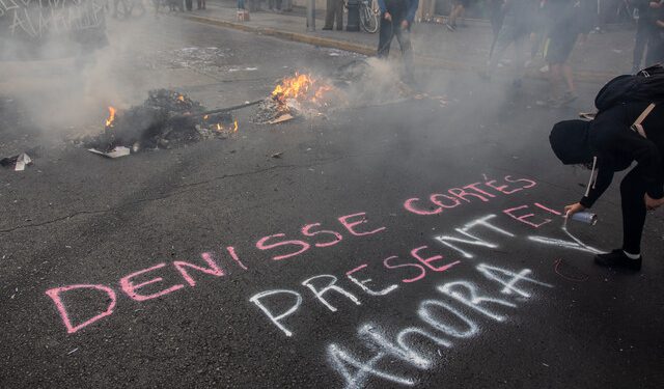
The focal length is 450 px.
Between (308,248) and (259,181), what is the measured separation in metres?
1.27

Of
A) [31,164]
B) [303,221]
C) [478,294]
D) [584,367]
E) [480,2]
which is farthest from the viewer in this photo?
[480,2]

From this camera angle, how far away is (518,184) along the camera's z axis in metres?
4.23

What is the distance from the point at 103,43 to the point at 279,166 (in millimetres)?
4265

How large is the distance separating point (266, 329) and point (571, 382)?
1500 mm

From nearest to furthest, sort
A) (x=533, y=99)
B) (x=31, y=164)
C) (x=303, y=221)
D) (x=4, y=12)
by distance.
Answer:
(x=303, y=221), (x=31, y=164), (x=4, y=12), (x=533, y=99)

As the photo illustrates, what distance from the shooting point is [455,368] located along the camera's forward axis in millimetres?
2148

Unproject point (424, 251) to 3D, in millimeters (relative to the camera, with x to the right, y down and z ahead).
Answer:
(642, 395, 3098)

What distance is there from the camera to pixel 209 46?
37.8 feet

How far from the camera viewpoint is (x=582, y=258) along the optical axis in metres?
3.09

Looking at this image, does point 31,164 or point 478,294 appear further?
point 31,164

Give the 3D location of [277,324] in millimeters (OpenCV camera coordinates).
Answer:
(-290, 690, 2381)

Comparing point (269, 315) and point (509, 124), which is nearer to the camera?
point (269, 315)

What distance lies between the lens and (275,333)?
2318 millimetres

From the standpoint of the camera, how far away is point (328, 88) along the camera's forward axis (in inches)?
262

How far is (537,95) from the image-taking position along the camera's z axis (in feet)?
24.3

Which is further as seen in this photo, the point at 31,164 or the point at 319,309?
the point at 31,164

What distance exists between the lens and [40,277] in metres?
2.67

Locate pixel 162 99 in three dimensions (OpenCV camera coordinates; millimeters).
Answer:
(-2037, -1146, 5375)

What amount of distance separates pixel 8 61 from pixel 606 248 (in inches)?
280

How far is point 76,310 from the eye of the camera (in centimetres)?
241

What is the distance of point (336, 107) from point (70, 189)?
3.73 metres

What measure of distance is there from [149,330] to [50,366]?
444 mm
